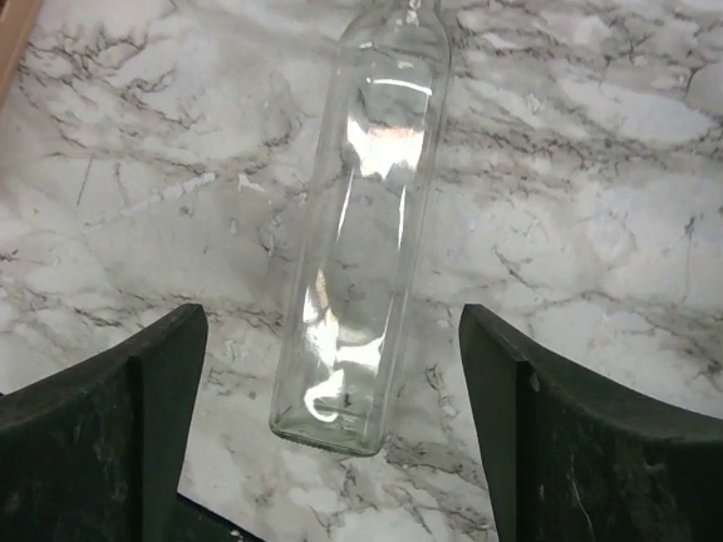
### With 9 centimeters more along my pointing direction, would I still be short of the bottle @ x=383, y=118?
Yep

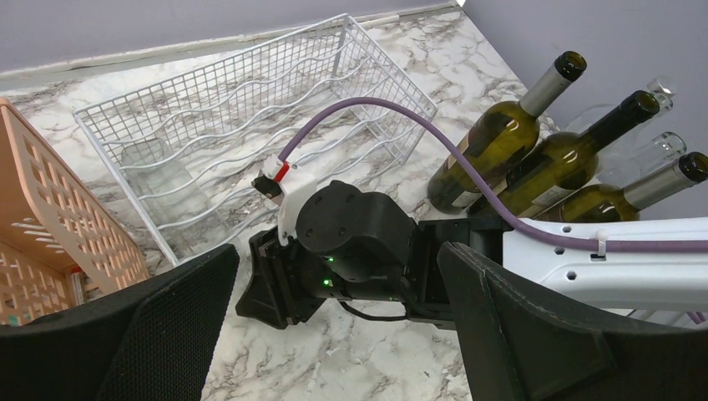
### With 29 centimeters more along my pointing direction, would I still be short of the wine bottle @ x=553, y=171?
Nope

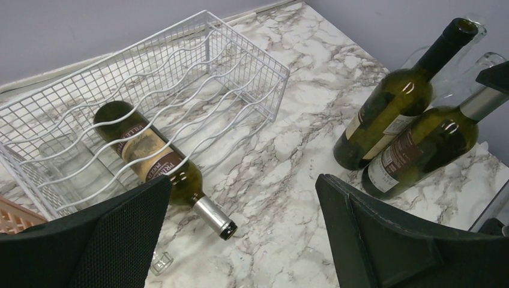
### With 9 centimeters more along my pointing direction, would I still be short of the wine bottle @ x=439, y=137?
Yep

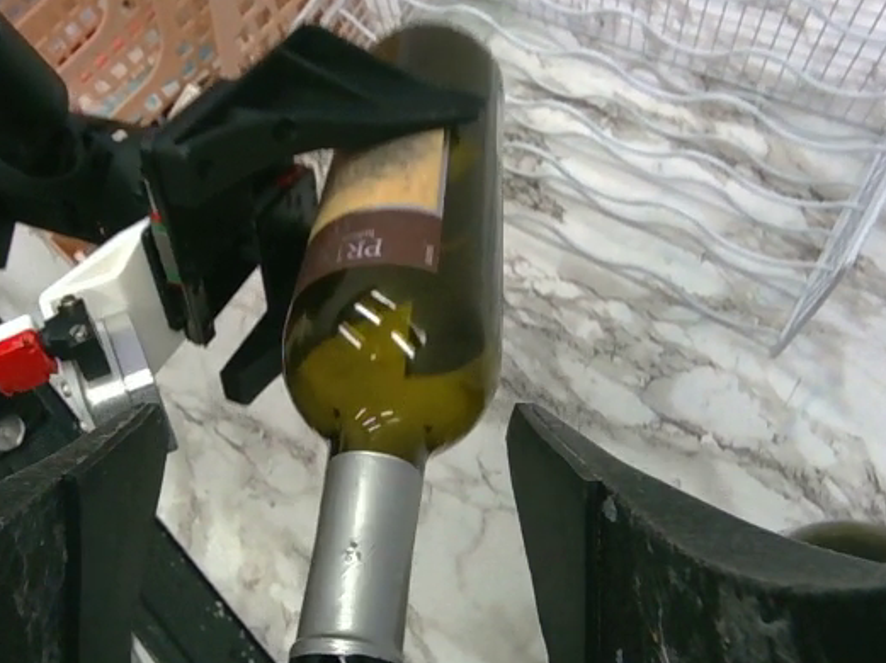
### With 10 centimeters more along my pointing direction, would I still be short of the bottle?
Nope

